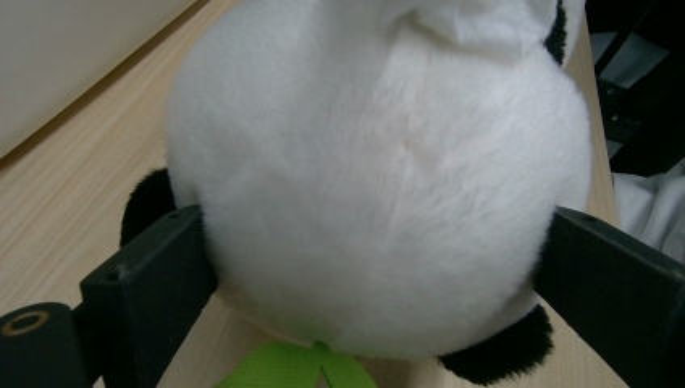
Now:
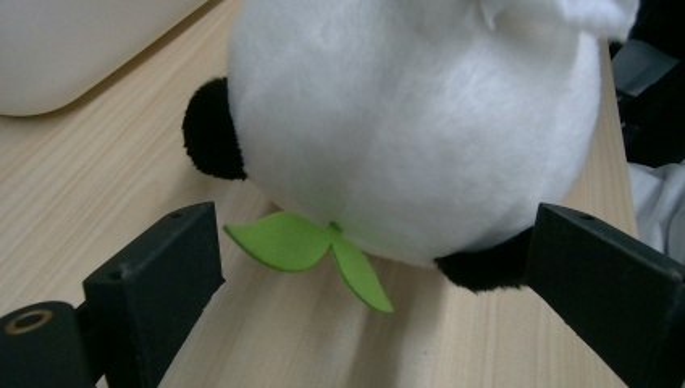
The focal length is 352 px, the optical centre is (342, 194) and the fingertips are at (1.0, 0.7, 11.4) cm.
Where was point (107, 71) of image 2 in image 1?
[39, 123]
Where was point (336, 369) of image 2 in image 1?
out of view
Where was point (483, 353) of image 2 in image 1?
out of view
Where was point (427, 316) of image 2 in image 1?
out of view
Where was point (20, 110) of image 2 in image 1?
out of view
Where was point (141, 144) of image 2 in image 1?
[78, 205]
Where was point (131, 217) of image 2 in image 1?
[62, 293]
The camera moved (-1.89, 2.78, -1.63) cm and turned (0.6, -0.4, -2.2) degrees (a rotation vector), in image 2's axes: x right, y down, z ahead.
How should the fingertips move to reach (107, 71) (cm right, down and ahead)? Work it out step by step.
Match in image 1: (39, 123)
Lens distortion: small
With the camera's turn undone = (39, 123) rotated by (-0.6, 0.4, 2.2) degrees = (47, 116)
Disparity in x = 47 − 107 = -60 px
Pixels from centre = 47 − 342 = -295 px
Depth = (focal length × move right − pixels from centre × move ahead) / disparity = (352 × (-1.89) − (-295) × (-1.63)) / (-60) = (-665.28 − 480.85) / (-60) = -1146.13 / (-60) = 19.1 cm
Right of the camera ≈ -12.9 cm
Down from the camera ≈ -6.7 cm
From the fingertips = (right, down, depth) − fingertips = (-12.9, -6.7, 19.1) − (1.0, 0.7, 11.4) = (-13.9, -7.4, 7.7) cm
Between the fingers? no
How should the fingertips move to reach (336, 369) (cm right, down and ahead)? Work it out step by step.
Match in image 1: out of view, so can't triangulate
Depth by eye ≈ 14.3 cm
Right of the camera = (x − centre x) × depth / focal length = (336 − 342) × 14.3 / 352 = -0.2 cm
Down from the camera = (y − centre y) × depth / focal length = (369 − 194) × 14.3 / 352 = 7.1 cm
From the fingertips = (right, down, depth) − fingertips = (-0.2, 7.1, 14.3) − (1.0, 0.7, 11.4) = (-1.2, 6.4, 2.9) cm
Between the fingers? no
